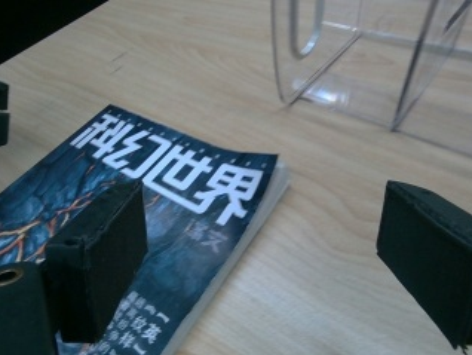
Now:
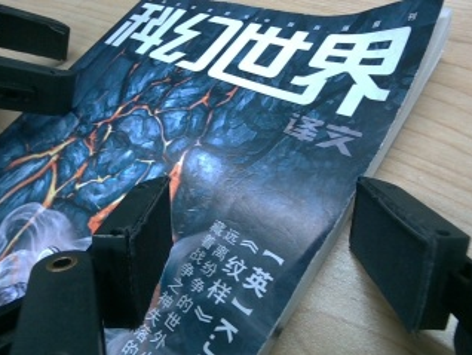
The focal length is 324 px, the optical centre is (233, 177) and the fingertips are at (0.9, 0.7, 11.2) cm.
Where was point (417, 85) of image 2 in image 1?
[263, 209]
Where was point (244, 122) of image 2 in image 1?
[160, 221]
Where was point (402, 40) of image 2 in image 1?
[258, 179]
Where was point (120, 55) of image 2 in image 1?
[81, 157]
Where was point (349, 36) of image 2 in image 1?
[233, 167]
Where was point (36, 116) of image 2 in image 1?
[9, 200]
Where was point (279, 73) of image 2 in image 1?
[188, 187]
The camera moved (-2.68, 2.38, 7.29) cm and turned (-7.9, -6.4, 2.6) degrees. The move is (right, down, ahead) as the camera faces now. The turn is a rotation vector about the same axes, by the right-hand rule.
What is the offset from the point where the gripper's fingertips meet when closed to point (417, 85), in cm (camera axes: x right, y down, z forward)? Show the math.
In image 1: (263, 209)
Lens distortion: small
Without the rotation = (263, 209) rotated by (7.9, 6.4, -2.6) degrees = (300, 162)
Shift in x = 300 - 417 = -117 px
Pixels from centre = 300 - 233 = 67 px
Depth = (focal length × move right - pixels from centre × move ahead) / shift = (324 × (-2.68) - 67 × 7.29) / (-117) = (-868.32 - 488.43) / (-117) = -1356.75 / (-117) = 11.6 cm
Right of the camera = (x - centre x) × depth / focal length = (417 - 233) × 11.6 / 324 = 6.6 cm
Down from the camera = (y - centre y) × depth / focal length = (85 - 177) × 11.6 / 324 = -3.3 cm
Offset = (right, down, depth) - fingertips = (6.6, -3.3, 11.6) - (0.9, 0.7, 11.2) = (5.7, -4.0, 0.4) cm
If I closed now, would that point be between the fingertips? no
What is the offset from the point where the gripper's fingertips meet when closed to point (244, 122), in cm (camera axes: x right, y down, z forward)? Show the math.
In image 1: (160, 221)
Lens distortion: small
Without the rotation = (160, 221) rotated by (7.9, 6.4, -2.6) degrees = (199, 178)
Shift in y = 178 - 122 = 56 px
Pixels from centre = 178 - 177 = 1 px
Depth = (focal length × move down - pixels from centre × move ahead) / shift = (324 × 2.38 - 1 × 7.29) / 56 = (771.12 - 7.29) / 56 = 763.83 / 56 = 13.6 cm
Right of the camera = (x - centre x) × depth / focal length = (244 - 233) × 13.6 / 324 = 0.5 cm
Down from the camera = (y - centre y) × depth / focal length = (122 - 177) × 13.6 / 324 = -2.3 cm
Offset = (right, down, depth) - fingertips = (0.5, -2.3, 13.6) - (0.9, 0.7, 11.2) = (-0.4, -3.0, 2.4) cm
If I closed now, would that point be between the fingertips? no
